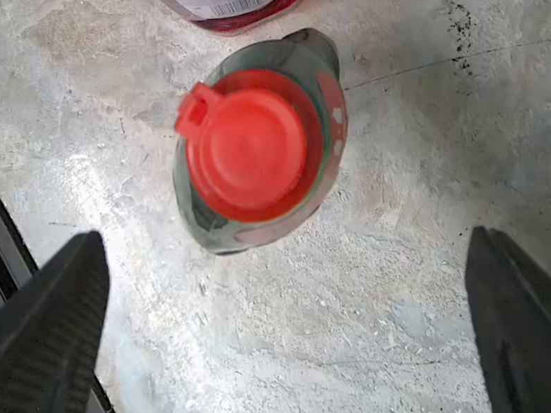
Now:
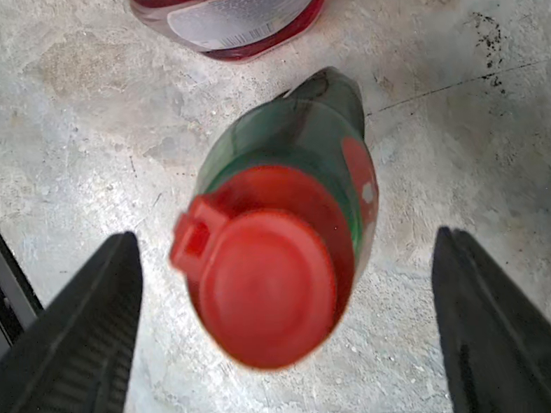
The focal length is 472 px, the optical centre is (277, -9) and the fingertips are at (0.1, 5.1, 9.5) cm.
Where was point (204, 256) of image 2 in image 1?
[203, 123]
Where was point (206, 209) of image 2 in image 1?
[203, 90]
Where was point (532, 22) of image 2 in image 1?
[500, 11]
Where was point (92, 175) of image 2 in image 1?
[83, 134]
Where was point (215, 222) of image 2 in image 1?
[212, 98]
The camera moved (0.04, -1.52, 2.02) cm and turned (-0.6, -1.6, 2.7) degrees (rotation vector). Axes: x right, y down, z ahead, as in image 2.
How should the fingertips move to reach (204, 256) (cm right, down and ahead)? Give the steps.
In image 1: (203, 123)
Lens distortion: small
Corrected for the turn = (203, 123) rotated by (0.6, 1.6, -2.7) degrees = (223, 120)
Parallax in y = 120 - 256 = -136 px
Pixels from centre = 120 - (-9) = 129 px
Depth = (focal length * move down - pixels from centre * move ahead) / parallax = (472 * (-1.52) - 129 * 2.02) / (-136) = (-717.44 - 260.58) / (-136) = -978.02 / (-136) = 7.2 cm
Right of the camera: about -1.1 cm
Down from the camera: about 3.8 cm
Offset = (right, down, depth) - fingertips = (-1.1, 3.8, 7.2) - (0.1, 5.1, 9.5) = (-1.2, -1.3, -2.3) cm
If I closed now, would that point be between the fingertips? no
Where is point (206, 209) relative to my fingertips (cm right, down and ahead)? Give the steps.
In image 1: (203, 90)
Lens distortion: small
Corrected for the turn = (203, 90) rotated by (0.6, 1.6, -2.7) degrees = (221, 88)
Parallax in y = 88 - 209 = -121 px
Pixels from centre = 88 - (-9) = 97 px
Depth = (focal length * move down - pixels from centre * move ahead) / parallax = (472 * (-1.52) - 97 * 2.02) / (-121) = (-717.44 - 195.94) / (-121) = -913.38 / (-121) = 7.5 cm
Right of the camera: about -1.1 cm
Down from the camera: about 3.3 cm
Offset = (right, down, depth) - fingertips = (-1.1, 3.3, 7.5) - (0.1, 5.1, 9.5) = (-1.2, -1.8, -2.0) cm
If I closed now, would that point be between the fingertips? no
